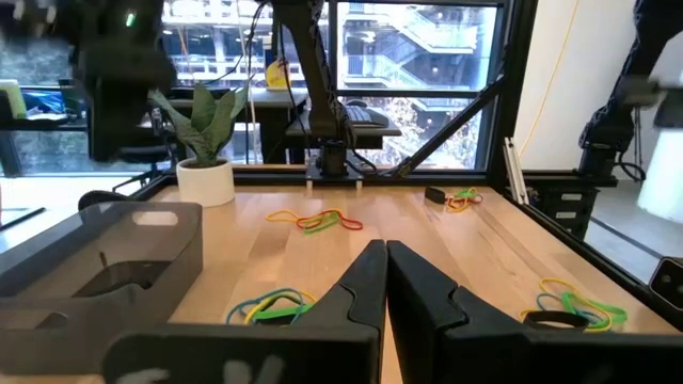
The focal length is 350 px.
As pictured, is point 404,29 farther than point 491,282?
Yes

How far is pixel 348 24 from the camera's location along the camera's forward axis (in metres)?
2.98

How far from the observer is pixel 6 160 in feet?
10.81

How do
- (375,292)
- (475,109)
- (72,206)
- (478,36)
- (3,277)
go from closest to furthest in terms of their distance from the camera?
(375,292) < (3,277) < (475,109) < (72,206) < (478,36)

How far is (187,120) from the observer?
23.48 inches

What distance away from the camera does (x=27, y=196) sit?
9.982ft

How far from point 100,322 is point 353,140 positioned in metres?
0.57

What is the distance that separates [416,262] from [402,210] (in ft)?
1.84

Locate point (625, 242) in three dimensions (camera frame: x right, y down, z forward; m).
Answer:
(2.194, 0.367, 2.666)

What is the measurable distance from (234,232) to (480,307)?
1.711ft

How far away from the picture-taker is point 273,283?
0.42m

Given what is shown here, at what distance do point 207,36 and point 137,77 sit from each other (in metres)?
2.87

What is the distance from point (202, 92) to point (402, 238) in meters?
0.40

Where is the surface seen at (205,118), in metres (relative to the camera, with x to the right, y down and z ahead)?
(-0.239, -0.132, 0.592)

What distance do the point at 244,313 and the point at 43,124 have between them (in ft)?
7.29

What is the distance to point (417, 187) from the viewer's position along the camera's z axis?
76.8cm

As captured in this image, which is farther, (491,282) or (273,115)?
(273,115)

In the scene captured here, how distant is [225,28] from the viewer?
2720mm

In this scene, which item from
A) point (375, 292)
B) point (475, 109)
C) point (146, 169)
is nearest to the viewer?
point (375, 292)

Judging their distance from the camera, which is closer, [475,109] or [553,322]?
[553,322]

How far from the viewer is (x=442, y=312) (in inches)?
2.46

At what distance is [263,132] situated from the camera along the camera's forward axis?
42.51 inches

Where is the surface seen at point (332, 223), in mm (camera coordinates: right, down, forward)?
(-20, 47, 582)
